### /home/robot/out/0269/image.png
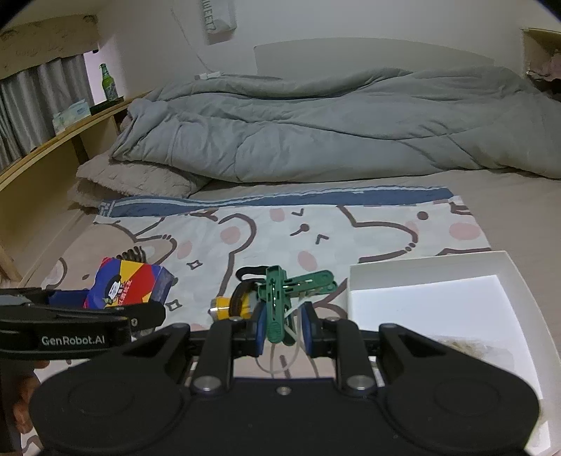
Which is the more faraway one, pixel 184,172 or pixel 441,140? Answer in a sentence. Of pixel 184,172 and pixel 441,140, the one sitting further away is pixel 184,172.
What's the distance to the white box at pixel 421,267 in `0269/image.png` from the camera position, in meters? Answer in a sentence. In camera coordinates, the white box at pixel 421,267 in `0269/image.png` has a depth of 0.354 meters.
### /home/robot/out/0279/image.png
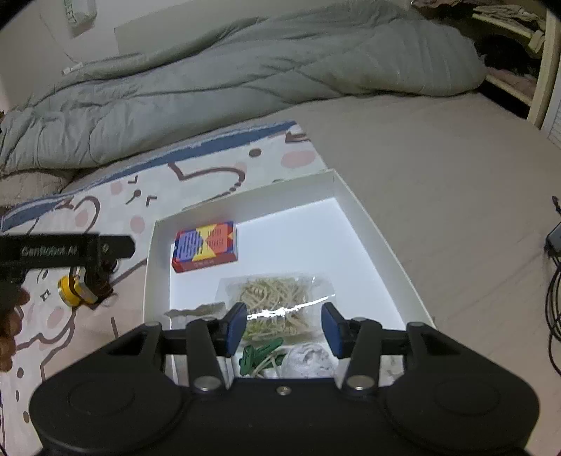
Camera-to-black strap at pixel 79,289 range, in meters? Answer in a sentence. The photo places the black strap at pixel 79,289 at a depth of 0.287 meters.
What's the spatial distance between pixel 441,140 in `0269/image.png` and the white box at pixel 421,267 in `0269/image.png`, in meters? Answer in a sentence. Between pixel 441,140 in `0269/image.png` and the white box at pixel 421,267 in `0269/image.png`, the distance is 0.473 meters.
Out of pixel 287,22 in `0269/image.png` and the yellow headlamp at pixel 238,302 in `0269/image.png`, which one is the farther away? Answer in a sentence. Seen from the camera, of pixel 287,22 in `0269/image.png` and the yellow headlamp at pixel 238,302 in `0269/image.png` the further one is pixel 287,22 in `0269/image.png`.
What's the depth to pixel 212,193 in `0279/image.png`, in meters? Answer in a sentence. The estimated depth of pixel 212,193 in `0279/image.png` from the camera is 0.441 meters.
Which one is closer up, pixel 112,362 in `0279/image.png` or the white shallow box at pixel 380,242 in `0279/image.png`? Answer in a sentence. In the depth comparison of pixel 112,362 in `0279/image.png` and the white shallow box at pixel 380,242 in `0279/image.png`, the closer one is pixel 112,362 in `0279/image.png`.
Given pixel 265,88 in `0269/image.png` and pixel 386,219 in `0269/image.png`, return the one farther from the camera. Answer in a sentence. Of the pair pixel 265,88 in `0269/image.png` and pixel 386,219 in `0269/image.png`, the one farther out is pixel 265,88 in `0269/image.png`.
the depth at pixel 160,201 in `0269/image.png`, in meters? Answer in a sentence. The range from the camera to pixel 160,201 in `0269/image.png` is 0.648 meters.
